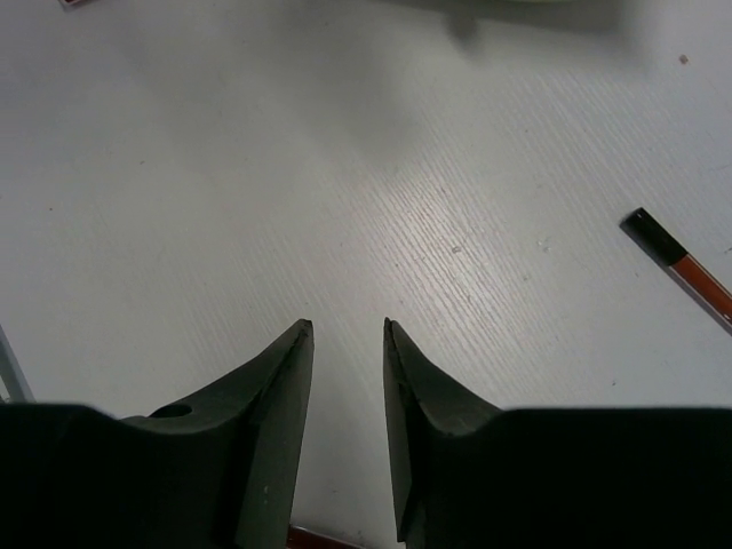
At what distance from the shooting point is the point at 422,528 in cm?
7.5

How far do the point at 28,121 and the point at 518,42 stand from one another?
1.130 ft

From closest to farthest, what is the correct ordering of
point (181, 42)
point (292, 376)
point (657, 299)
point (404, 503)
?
1. point (404, 503)
2. point (292, 376)
3. point (657, 299)
4. point (181, 42)

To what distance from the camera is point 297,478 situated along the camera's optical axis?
0.27 m

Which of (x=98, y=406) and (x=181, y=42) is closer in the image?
(x=98, y=406)

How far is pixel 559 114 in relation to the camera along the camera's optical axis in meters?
0.29

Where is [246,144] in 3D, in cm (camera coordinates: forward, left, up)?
(30.1, 8.1, 9.2)

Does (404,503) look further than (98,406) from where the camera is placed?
No

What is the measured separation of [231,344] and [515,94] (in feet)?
0.81

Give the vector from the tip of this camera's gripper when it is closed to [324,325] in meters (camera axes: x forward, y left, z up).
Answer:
(0.135, 0.020, -0.011)

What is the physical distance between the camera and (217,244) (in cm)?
29.4

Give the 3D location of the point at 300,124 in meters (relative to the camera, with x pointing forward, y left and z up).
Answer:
(0.301, 0.044, 0.106)

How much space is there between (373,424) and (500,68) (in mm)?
248

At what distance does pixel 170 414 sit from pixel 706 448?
7.0 cm

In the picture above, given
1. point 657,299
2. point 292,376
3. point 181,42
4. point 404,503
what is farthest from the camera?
point 181,42

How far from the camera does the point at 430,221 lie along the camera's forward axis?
0.29 metres

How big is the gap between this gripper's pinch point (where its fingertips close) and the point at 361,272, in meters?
0.14

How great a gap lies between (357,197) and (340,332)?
0.09 m

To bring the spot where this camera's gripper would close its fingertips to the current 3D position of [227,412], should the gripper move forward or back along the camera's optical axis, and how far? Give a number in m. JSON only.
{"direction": "back", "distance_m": 0.075}

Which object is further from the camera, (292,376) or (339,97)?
(339,97)

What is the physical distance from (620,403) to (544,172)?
0.496 ft

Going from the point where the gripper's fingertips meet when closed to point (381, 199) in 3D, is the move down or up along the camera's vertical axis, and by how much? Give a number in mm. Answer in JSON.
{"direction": "up", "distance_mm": 70}

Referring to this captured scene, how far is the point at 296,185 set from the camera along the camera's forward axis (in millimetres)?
296

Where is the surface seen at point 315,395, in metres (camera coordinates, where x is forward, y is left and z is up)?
(0.280, 0.032, -0.071)

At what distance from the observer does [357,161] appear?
29.6cm

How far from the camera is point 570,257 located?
281 mm

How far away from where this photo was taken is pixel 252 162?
0.982 feet
